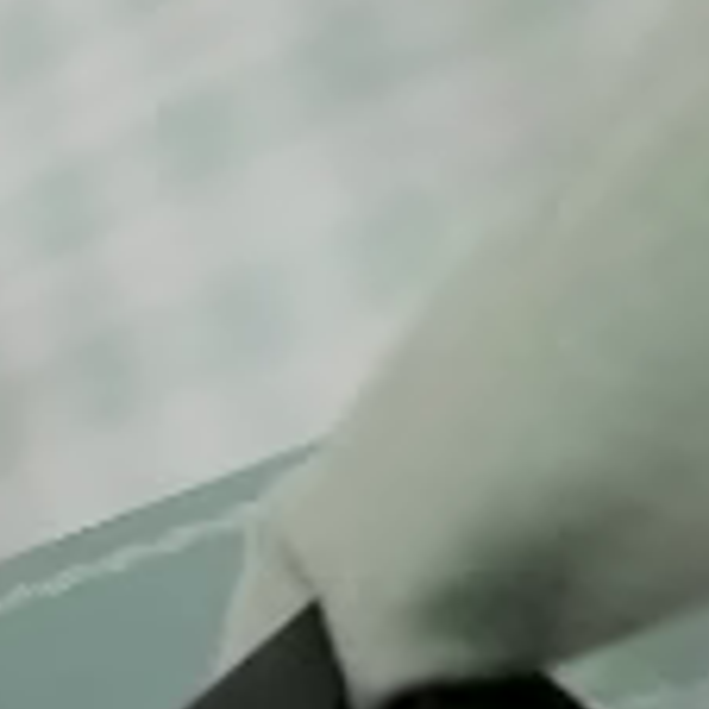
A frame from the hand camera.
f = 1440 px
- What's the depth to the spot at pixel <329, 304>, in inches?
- 23.5 inches
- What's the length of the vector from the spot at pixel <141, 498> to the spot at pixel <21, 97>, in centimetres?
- 19.3 centimetres
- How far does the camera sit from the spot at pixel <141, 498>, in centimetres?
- 65.9 centimetres
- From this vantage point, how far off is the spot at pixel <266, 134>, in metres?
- 0.602 metres
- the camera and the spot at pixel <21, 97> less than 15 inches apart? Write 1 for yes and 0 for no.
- 0
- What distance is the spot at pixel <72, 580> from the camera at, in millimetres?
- 686 millimetres
